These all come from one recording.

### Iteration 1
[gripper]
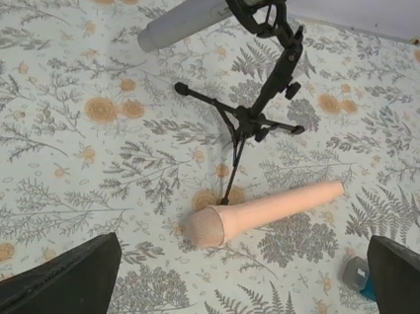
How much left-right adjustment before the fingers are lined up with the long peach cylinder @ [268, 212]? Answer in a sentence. To be in line with the long peach cylinder @ [268, 212], the fingertips should slide 27 millimetres to the right.
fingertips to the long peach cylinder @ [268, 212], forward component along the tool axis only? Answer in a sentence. The approach depth from the fingertips to the long peach cylinder @ [268, 212] is about 240 millimetres.
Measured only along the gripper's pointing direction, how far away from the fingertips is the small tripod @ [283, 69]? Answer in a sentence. Depth-wise, along the approach, the small tripod @ [283, 69] lies in front of the fingers by 309 millimetres.

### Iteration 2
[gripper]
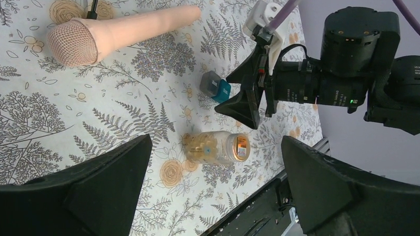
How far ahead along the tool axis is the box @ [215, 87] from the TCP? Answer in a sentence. The remaining forward travel before the fingers are even with the box @ [215, 87] is 205 millimetres.

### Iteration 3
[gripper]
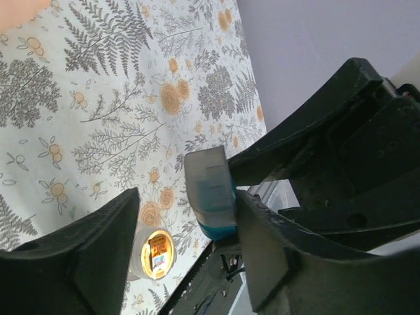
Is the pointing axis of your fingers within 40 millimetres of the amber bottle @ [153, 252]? No
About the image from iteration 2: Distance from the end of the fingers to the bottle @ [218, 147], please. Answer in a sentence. Measured from the fingertips, the bottle @ [218, 147] is 165 millimetres away.

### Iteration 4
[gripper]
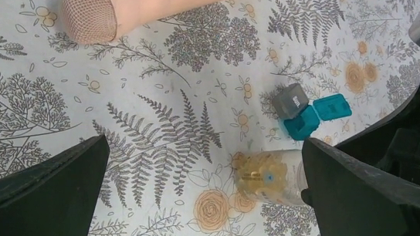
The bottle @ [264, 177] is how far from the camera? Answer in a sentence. The distance from the camera to the bottle @ [264, 177] comes out to 292 millimetres.
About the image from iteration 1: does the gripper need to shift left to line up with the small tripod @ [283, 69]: No
